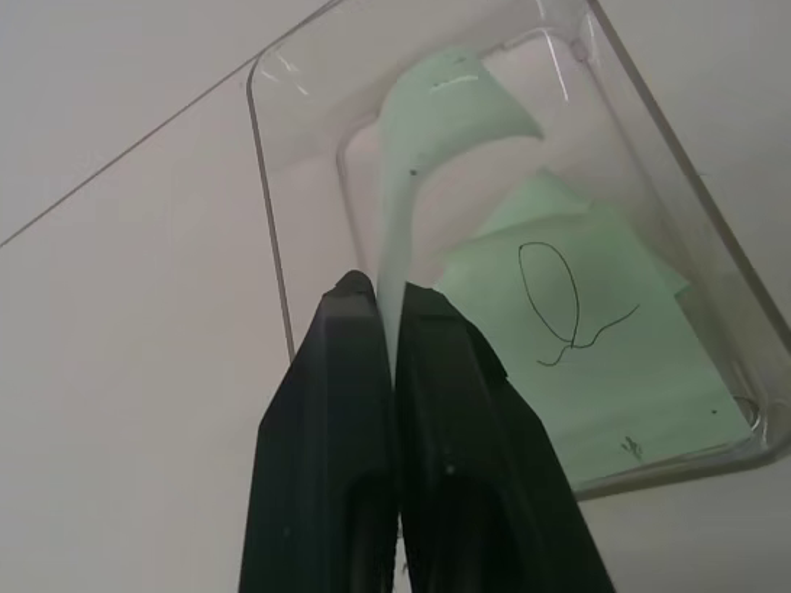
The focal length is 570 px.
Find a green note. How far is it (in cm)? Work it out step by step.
Pixel: (567, 295)
Opposite edges: (512, 225), (673, 456)
Apparent size = √((673 - 512)² + (456 - 225)²) = 282 px
Real size ≈ 7.6 cm
Depth = focal length · real size / apparent size = 570 · 7.6 / 282 = 15.4 cm
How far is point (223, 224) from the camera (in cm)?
28.2
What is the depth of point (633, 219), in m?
0.183
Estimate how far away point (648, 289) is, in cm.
15.4
